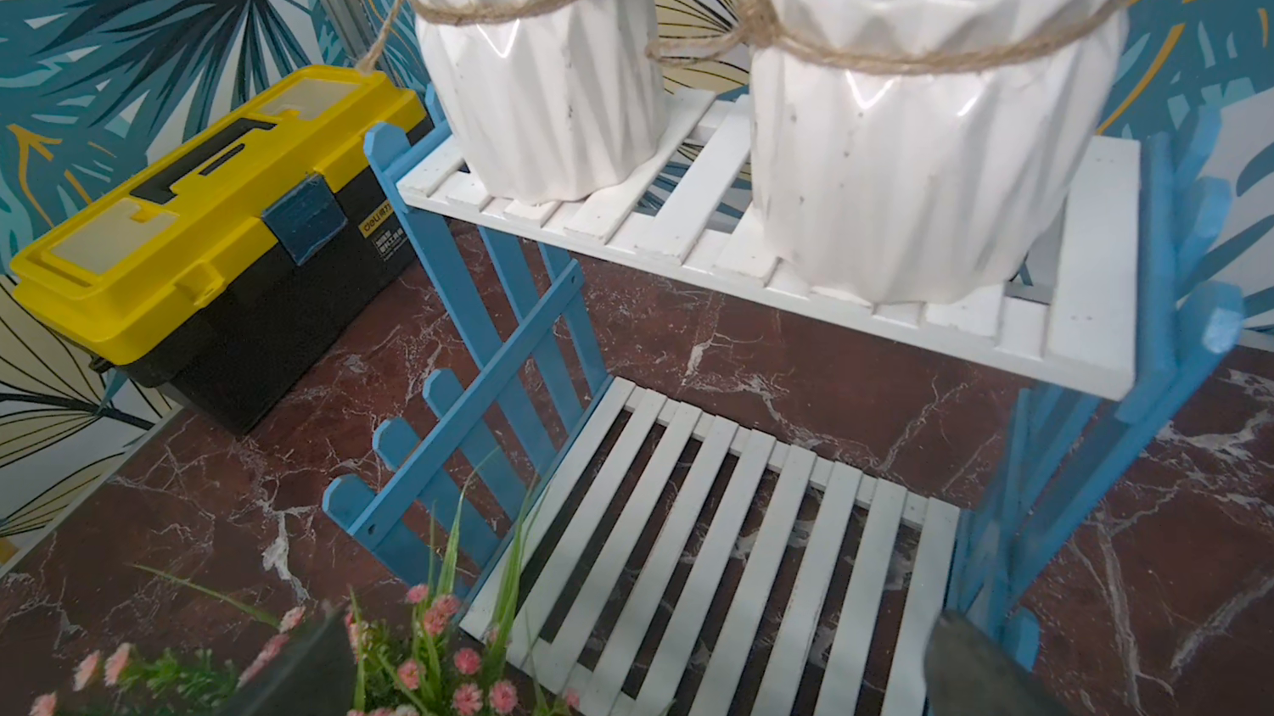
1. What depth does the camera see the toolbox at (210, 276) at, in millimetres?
The toolbox at (210, 276) sits about 475 mm away.
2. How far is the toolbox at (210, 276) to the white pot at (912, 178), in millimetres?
539 mm or so.
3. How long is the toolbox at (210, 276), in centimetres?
It's about 34 cm long.
